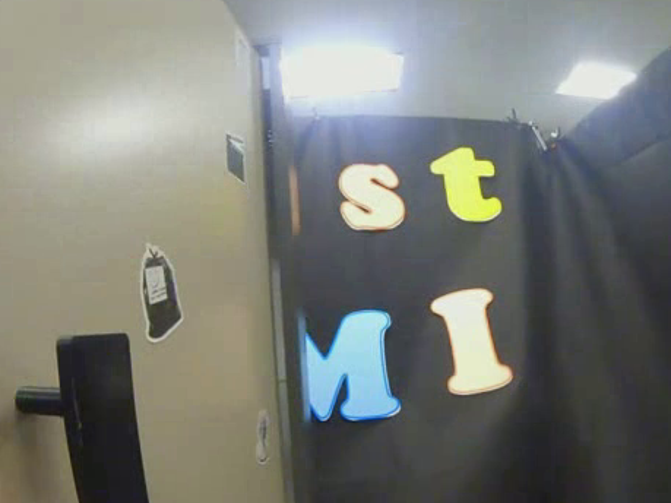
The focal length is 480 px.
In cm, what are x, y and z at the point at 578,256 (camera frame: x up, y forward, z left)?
(1.0, 118.4, -67.6)

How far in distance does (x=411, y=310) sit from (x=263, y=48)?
0.867m

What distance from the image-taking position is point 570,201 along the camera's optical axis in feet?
4.156

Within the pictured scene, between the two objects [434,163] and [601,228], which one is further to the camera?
[434,163]

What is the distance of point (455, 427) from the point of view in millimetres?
1039

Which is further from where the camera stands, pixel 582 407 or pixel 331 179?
pixel 331 179

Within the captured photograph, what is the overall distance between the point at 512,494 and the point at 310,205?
41.16 inches

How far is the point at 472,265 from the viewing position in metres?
1.278

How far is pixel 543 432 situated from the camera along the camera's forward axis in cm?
103.9

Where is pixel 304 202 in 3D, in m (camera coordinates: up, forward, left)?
(0.162, 1.343, 0.086)

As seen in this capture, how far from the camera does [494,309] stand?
120.8 centimetres

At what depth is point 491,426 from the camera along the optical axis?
104.4 centimetres

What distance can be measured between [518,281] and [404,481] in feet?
2.266

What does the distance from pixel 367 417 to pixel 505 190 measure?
35.68 inches

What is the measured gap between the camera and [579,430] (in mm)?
962

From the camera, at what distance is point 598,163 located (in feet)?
3.792

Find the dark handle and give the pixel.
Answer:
(95, 436)
